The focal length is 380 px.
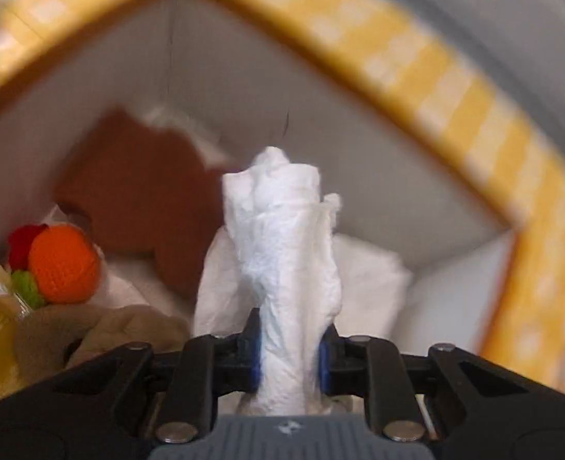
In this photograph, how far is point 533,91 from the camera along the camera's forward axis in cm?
116.7

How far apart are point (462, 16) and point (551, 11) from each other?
14.10 inches

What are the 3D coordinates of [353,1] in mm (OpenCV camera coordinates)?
(73, -240, 355)

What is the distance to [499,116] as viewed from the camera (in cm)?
36.5

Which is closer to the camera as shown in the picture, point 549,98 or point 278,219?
point 278,219

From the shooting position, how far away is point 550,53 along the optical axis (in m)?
1.108

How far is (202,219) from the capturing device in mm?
230

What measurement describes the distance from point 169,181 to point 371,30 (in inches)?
10.20

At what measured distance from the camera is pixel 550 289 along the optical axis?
307 millimetres

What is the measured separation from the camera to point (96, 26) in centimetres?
14.3

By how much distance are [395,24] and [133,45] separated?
0.301 metres

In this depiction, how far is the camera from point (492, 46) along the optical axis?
1174 millimetres

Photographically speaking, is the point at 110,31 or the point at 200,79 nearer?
the point at 110,31

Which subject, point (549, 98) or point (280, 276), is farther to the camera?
point (549, 98)

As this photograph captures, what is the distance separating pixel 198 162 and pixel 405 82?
0.699 feet

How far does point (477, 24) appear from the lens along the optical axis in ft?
3.940

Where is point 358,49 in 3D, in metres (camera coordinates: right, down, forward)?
(0.069, -0.166, 0.328)
